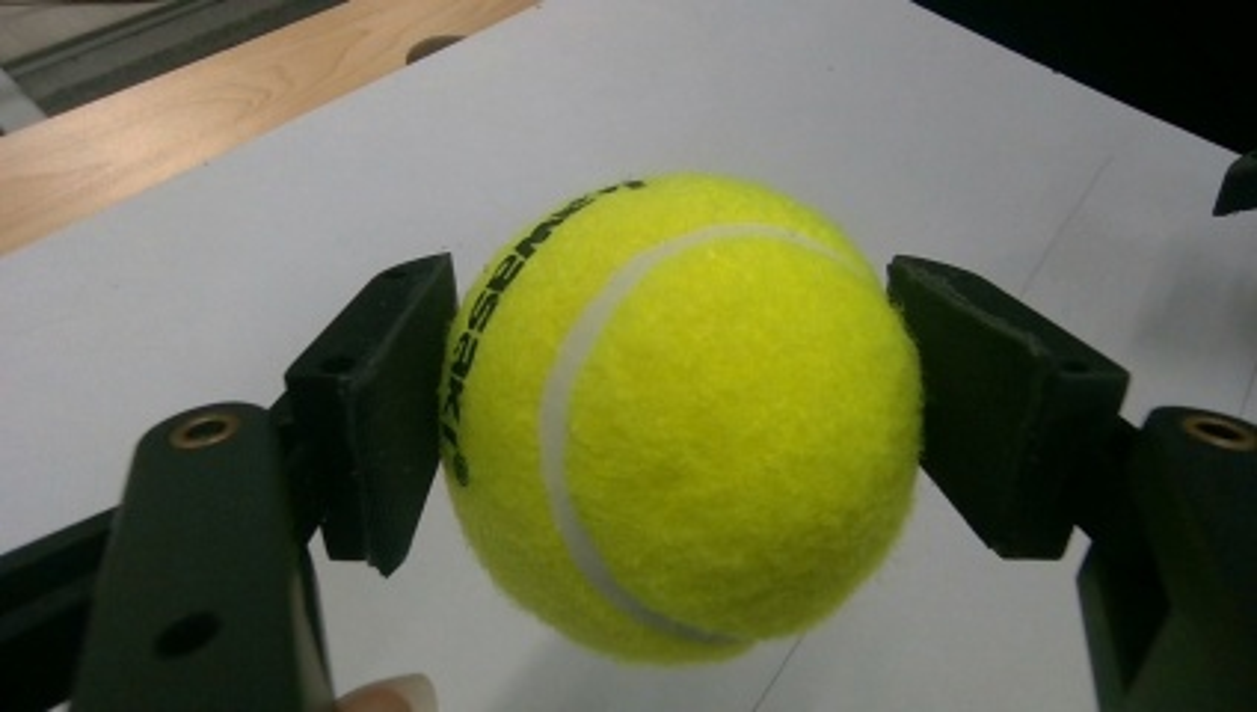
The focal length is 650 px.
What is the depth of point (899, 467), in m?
0.07
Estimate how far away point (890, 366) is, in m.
0.07
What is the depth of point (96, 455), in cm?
20.2
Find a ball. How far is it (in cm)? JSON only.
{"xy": [683, 413], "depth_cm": 5.8}
